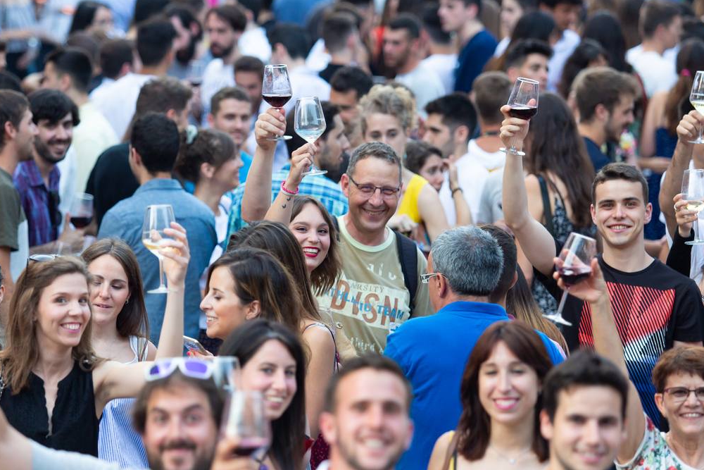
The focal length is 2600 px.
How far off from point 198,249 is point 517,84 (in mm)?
2901

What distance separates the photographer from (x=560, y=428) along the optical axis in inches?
278

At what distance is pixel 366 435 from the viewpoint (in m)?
6.69

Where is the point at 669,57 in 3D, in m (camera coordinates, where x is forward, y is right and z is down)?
(19.45, 2.37, -1.32)

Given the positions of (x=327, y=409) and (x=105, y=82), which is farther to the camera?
(x=105, y=82)

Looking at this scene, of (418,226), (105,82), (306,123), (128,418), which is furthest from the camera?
(105,82)

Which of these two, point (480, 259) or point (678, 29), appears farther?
point (678, 29)

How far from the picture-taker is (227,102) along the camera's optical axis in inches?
599

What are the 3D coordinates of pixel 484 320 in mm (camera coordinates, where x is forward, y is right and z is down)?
(9111, 464, 298)

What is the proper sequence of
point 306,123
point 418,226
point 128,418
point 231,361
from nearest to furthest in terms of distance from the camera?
point 231,361
point 128,418
point 306,123
point 418,226

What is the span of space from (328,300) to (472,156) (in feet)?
11.4

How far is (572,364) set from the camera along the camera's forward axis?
7199 millimetres

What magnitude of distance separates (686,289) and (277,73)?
201 cm

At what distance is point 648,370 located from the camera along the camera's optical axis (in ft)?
33.0

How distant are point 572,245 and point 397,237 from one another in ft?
9.98

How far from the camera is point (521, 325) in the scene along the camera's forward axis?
8.07 metres

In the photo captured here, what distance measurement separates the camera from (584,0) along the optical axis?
26.2 metres

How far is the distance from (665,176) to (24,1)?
11935 millimetres

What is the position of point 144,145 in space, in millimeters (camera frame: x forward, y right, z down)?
(12524, -999, -431)

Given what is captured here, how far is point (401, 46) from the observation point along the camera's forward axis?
61.3 ft

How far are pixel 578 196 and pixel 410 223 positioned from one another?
923mm

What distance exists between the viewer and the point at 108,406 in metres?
8.82

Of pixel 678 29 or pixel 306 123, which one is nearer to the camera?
pixel 306 123
